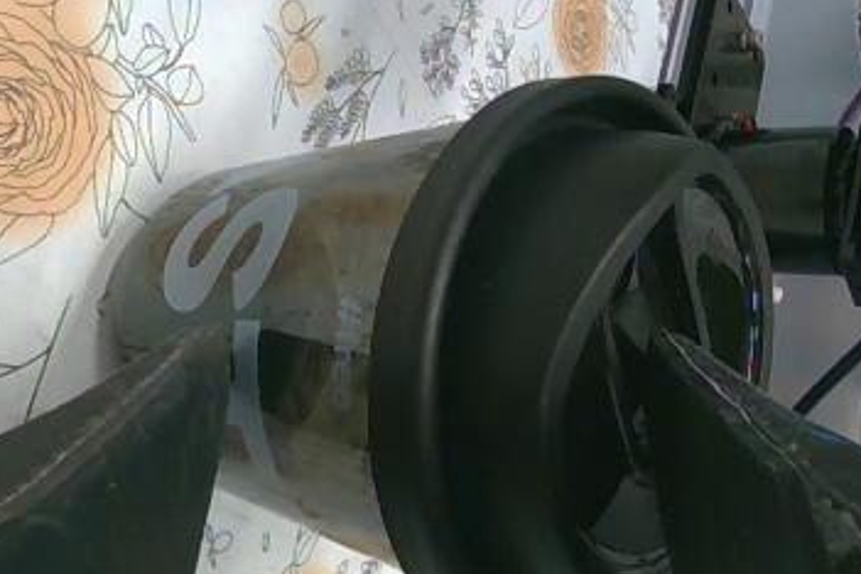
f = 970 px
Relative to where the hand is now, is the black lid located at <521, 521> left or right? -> right
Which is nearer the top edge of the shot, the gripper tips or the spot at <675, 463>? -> the gripper tips
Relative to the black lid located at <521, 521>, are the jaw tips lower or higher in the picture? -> higher
